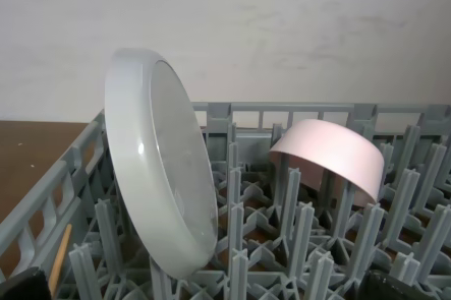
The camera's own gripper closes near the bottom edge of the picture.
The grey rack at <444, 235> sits 24.8 cm from the gripper's fingertips.
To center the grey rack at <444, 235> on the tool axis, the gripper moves 18.6 cm to the right and 8.5 cm down.
